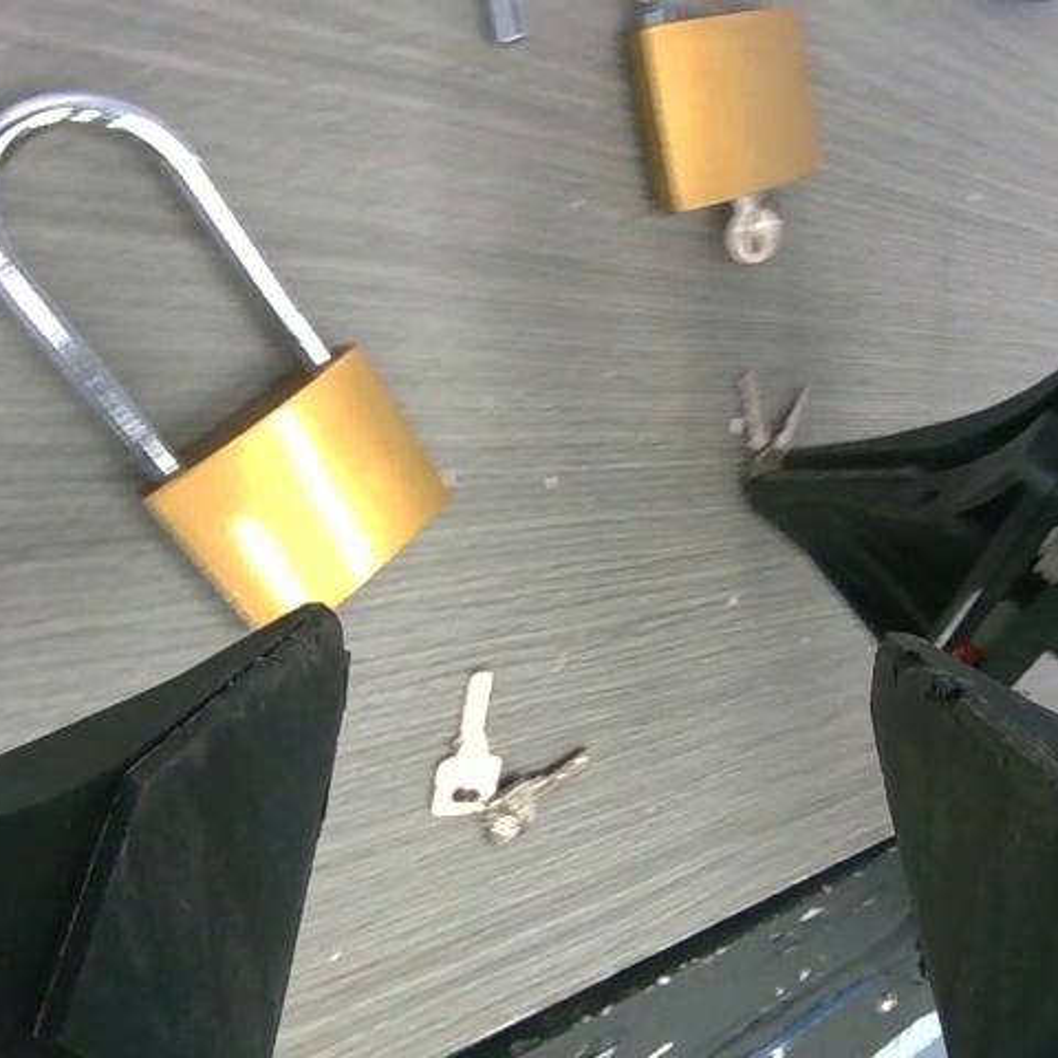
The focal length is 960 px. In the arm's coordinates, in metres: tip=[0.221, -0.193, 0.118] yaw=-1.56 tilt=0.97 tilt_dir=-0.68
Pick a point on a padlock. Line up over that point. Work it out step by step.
Padlock: pixel (307, 494)
Where the gripper would land: (341, 559)
Error right in the picture ~ -0.007 m
Error up in the picture ~ 0.015 m
Picture right, in the arm's axes = (cos(yaw), sin(yaw)) = (cos(-1.56), sin(-1.56)) = (0.011, -1.000)
Picture up, in the arm's axes = (-sin(yaw), cos(yaw)) = (1.000, 0.011)
Move = error right * picture right + error up * picture up = -0.007 * (0.011, -1.000) + 0.015 * (1.000, 0.011) = (0.015, 0.007) m
Goal = tip + move = (0.221, -0.193) + (0.015, 0.007) = (0.236, -0.186) m
Length of the move = sqrt(0.015**2 + 0.007**2) = 0.017 m
Already lined up (within 0.02 m)? 0.017 < 0.02, so yes
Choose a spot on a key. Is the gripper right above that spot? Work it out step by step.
Key: pixel (468, 770)
Where the gripper would land: (341, 559)
Error right in the picture ~ 0.043 m
Error up in the picture ~ -0.070 m
Picture right, in the arm's axes = (cos(yaw), sin(yaw)) = (cos(-1.56), sin(-1.56)) = (0.011, -1.000)
Picture up, in the arm's axes = (-sin(yaw), cos(yaw)) = (1.000, 0.011)
Move = error right * picture right + error up * picture up = 0.043 * (0.011, -1.000) + (-0.070) * (1.000, 0.011) = (-0.070, -0.044) m
Goal = tip + move = (0.221, -0.193) + (-0.070, -0.044) = (0.151, -0.237) m
Length of the move = sqrt((-0.070)**2 + (-0.044)**2) = 0.083 m
Lined up (within 0.02 m)? 0.083 >= 0.02, so no
